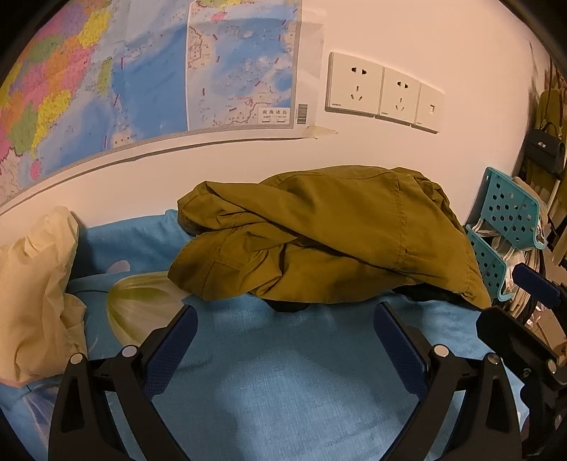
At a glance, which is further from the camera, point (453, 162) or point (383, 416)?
point (453, 162)

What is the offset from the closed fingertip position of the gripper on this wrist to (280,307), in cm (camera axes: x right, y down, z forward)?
(-0.3, 3.7, 9.8)

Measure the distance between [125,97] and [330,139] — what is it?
276 millimetres

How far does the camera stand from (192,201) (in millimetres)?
223

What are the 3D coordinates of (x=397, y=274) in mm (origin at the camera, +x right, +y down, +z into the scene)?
(118, 35, 203)

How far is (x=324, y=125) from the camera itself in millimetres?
262

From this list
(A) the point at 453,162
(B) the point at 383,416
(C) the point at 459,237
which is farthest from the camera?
(A) the point at 453,162

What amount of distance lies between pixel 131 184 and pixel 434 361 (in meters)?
0.339

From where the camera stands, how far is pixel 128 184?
232 mm

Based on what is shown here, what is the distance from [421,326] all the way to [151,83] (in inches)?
16.76

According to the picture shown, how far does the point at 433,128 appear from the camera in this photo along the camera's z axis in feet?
0.968

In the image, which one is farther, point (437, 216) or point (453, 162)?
point (453, 162)

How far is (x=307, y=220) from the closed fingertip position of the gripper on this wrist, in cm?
9.6

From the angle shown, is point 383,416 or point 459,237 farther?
point 459,237

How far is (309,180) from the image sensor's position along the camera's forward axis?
21.8 cm

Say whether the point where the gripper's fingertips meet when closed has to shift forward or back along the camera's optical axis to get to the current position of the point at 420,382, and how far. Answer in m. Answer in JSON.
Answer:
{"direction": "back", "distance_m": 0.067}

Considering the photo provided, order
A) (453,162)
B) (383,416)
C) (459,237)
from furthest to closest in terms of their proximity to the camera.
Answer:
1. (453,162)
2. (459,237)
3. (383,416)

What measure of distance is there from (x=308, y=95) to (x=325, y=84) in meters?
0.028

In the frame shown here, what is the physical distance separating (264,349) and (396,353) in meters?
0.137

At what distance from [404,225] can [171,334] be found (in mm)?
220

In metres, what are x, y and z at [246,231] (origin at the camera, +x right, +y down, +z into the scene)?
(-0.037, -0.010, 0.216)

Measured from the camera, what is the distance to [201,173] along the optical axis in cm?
26.0

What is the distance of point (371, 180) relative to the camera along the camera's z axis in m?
0.219

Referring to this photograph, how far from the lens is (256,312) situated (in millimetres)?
227

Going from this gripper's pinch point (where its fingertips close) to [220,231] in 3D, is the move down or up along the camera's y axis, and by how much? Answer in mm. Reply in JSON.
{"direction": "up", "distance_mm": 45}

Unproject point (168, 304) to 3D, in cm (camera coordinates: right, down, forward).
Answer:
(-13.9, 7.6, 23.0)

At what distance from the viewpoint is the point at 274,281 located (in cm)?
20.8
